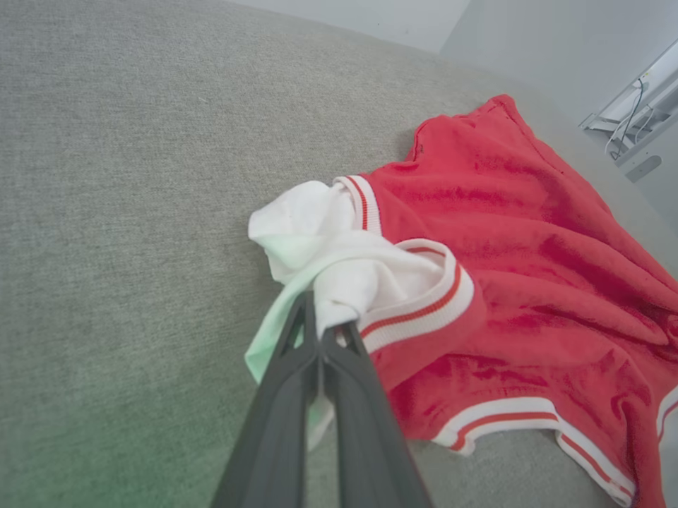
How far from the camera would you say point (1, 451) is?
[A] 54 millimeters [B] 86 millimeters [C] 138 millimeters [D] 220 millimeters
B
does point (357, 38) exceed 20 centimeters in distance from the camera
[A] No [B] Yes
B
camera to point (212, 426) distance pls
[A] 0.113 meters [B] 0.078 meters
A
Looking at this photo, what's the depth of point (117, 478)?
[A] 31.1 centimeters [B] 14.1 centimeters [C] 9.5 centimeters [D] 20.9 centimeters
C
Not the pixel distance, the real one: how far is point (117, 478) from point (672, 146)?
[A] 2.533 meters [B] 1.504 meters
B
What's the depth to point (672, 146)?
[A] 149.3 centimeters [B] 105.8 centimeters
B
